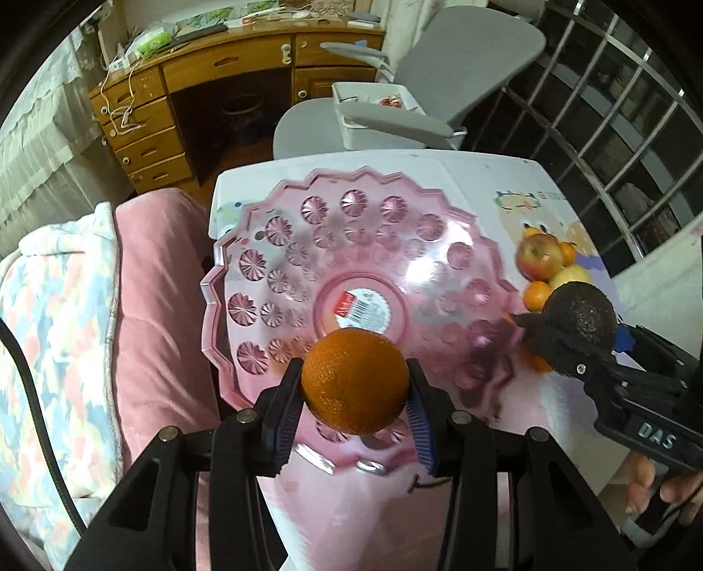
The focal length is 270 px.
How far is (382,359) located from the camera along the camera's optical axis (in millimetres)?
94

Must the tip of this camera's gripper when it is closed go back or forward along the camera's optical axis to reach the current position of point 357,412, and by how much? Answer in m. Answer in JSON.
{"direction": "back", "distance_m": 0.044}

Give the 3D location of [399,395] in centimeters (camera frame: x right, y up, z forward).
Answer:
(1.8, -3.6, 9.3)

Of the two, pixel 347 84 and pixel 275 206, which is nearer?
pixel 275 206

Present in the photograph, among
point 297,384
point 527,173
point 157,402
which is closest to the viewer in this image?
point 297,384

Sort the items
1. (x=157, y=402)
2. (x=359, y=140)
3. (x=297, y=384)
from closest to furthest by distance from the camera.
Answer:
(x=297, y=384) → (x=157, y=402) → (x=359, y=140)

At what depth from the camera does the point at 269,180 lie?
12.95 inches

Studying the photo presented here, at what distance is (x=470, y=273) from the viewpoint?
25.4cm

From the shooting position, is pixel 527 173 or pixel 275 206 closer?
pixel 275 206

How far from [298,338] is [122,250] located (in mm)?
438

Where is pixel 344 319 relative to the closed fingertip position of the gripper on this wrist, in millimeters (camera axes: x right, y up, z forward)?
(-5, 14, 133)

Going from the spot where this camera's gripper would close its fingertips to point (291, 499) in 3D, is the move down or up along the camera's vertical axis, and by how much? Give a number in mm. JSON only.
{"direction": "down", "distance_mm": 151}

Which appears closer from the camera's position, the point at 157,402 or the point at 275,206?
the point at 275,206

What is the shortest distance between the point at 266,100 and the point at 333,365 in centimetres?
153.9

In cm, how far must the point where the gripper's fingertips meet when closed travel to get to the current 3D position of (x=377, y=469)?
8.6

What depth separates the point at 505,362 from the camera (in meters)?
0.197

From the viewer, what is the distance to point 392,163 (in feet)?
1.206

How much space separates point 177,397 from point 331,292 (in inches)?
12.66

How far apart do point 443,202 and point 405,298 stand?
0.361 feet

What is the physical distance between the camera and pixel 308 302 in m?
0.266

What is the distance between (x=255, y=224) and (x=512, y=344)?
0.254 m

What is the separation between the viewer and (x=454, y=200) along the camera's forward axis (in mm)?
354

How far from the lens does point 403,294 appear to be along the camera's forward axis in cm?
28.3

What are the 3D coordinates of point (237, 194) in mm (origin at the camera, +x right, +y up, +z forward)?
(-148, 136, 315)

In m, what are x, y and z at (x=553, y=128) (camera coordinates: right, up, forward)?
(0.560, 0.469, 0.472)

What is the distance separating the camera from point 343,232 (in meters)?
0.281

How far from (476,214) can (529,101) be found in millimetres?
596
